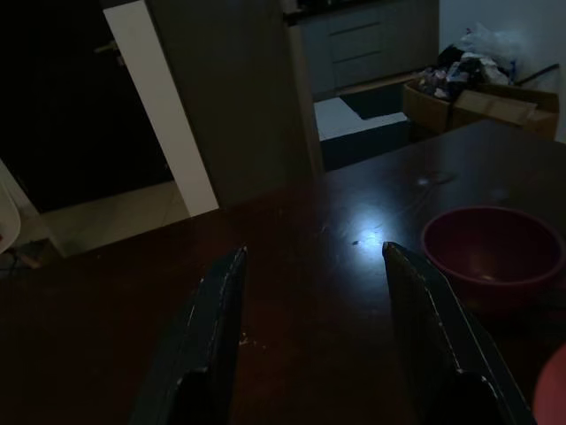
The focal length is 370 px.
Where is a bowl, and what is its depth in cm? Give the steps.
Location: (498, 256)
Edge pixels: (452, 210), (536, 294)
Span in pixels = sqrt((536 - 452)**2 + (294 - 210)**2) = 119 px
Real span ~ 9.3 cm
Depth = focal length * real span / span in pixels = 370 * 9.3 / 119 = 28.9 cm
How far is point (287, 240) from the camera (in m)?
0.426
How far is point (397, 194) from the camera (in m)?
0.462
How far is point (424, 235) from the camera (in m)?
0.287
